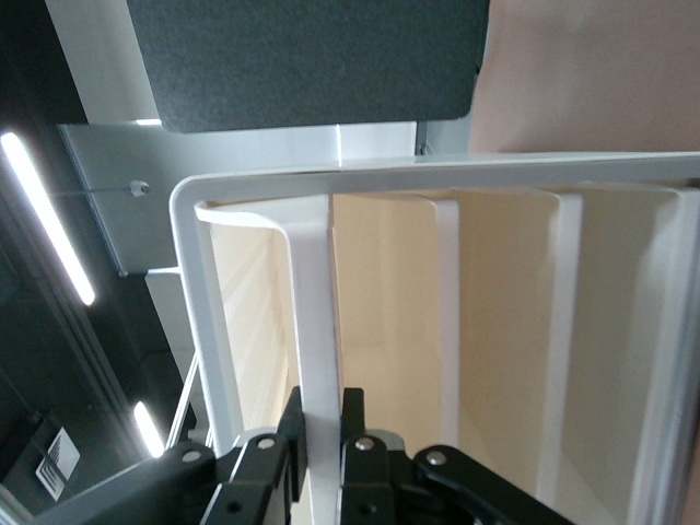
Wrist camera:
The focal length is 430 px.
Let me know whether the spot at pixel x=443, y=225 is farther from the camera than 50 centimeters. No.
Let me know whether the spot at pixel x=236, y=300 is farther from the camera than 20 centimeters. Yes.
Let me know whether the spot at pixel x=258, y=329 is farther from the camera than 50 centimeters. No.
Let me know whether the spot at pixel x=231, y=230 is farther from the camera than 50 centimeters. No.
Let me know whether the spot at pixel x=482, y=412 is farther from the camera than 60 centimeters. No.
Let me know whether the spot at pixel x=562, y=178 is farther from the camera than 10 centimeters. Yes.
